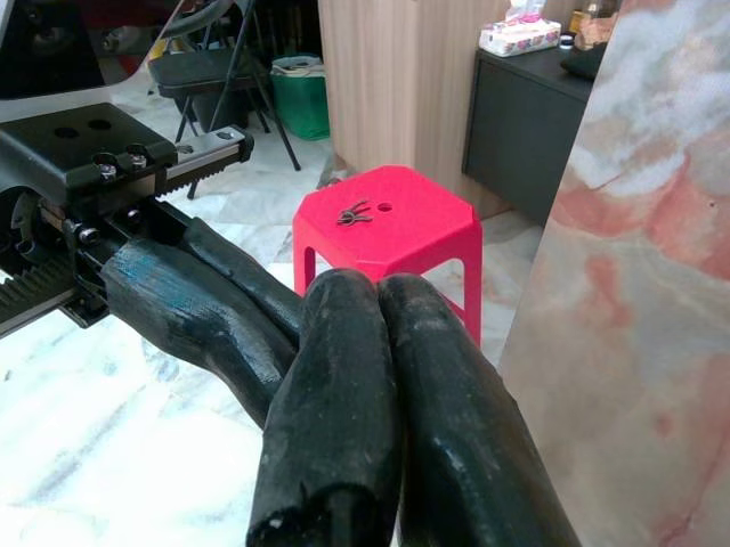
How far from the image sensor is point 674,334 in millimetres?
226

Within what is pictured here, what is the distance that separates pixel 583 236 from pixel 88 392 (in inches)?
44.59

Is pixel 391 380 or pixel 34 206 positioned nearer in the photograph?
pixel 391 380

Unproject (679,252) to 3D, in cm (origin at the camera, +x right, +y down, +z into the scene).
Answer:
(14.6, -0.6, 21.1)

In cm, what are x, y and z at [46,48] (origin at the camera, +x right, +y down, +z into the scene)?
(-8.1, -5.5, 11.7)

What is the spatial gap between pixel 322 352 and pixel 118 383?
3.841 feet

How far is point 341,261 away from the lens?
75.9cm

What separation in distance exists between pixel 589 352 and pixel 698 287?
0.090 meters

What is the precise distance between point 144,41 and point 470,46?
1.082m

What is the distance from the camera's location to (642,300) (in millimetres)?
237

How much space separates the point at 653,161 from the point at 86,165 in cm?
22.4

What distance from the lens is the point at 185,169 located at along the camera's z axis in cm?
14.0

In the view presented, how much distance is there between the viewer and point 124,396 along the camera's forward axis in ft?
3.384

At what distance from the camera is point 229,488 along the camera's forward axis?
0.863 meters

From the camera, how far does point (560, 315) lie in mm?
298

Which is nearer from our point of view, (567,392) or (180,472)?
(567,392)

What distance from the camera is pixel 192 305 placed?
111 mm

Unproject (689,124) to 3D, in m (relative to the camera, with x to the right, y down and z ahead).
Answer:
(0.136, -0.059, 0.190)

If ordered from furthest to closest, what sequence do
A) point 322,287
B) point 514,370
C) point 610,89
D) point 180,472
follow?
point 180,472 → point 514,370 → point 610,89 → point 322,287

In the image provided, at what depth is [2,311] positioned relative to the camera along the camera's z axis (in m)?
0.121

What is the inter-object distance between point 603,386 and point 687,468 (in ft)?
0.187

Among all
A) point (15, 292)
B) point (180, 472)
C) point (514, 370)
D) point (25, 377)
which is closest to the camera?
point (15, 292)

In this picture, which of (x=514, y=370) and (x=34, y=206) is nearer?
(x=34, y=206)
